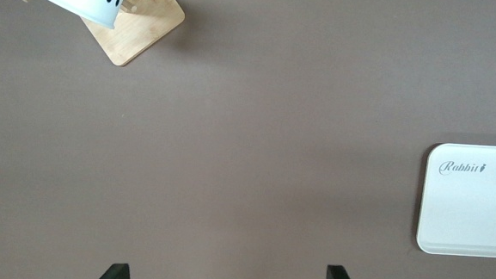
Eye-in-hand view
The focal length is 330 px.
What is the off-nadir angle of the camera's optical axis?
About 7 deg
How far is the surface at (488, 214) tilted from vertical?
About 90 deg
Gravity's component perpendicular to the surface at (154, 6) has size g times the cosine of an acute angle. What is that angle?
About 1 deg
